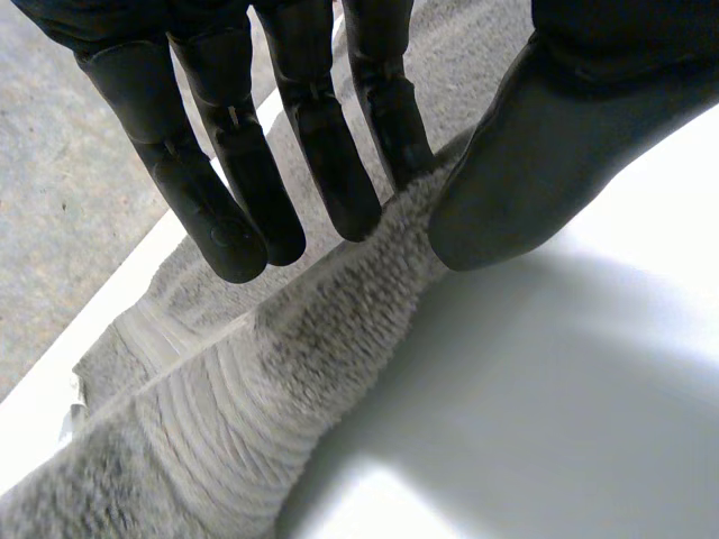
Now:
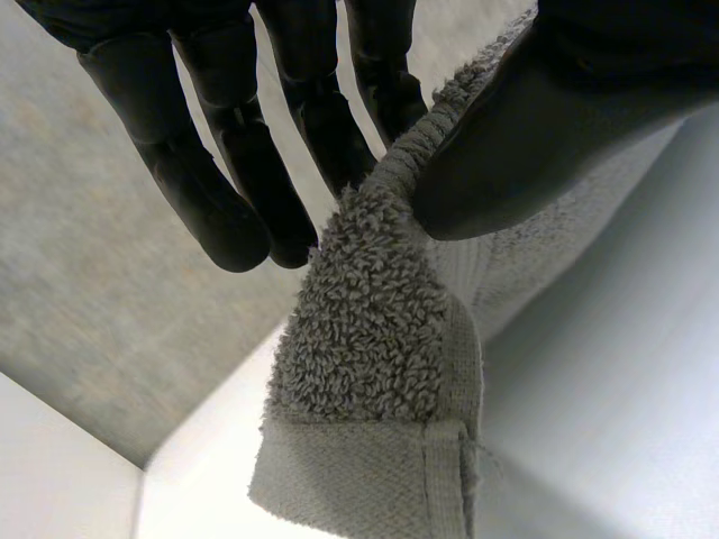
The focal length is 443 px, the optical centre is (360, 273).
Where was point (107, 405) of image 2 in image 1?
out of view
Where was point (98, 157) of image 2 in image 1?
out of view
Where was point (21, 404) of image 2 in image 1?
out of view
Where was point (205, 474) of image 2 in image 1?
out of view
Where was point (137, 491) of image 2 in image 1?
out of view
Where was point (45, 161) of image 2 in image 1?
out of view
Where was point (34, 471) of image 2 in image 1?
out of view
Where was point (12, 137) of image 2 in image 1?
out of view
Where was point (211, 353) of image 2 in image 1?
[12, 331]
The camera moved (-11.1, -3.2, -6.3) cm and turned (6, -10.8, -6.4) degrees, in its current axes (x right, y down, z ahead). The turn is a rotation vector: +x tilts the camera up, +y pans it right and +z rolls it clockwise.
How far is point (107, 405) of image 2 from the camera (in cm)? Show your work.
In image 1: out of view, so can't triangulate
Depth by eye ≈ 64.5 cm
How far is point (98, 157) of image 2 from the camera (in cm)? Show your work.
In image 1: out of view, so can't triangulate
Depth by eye ≈ 60.0 cm
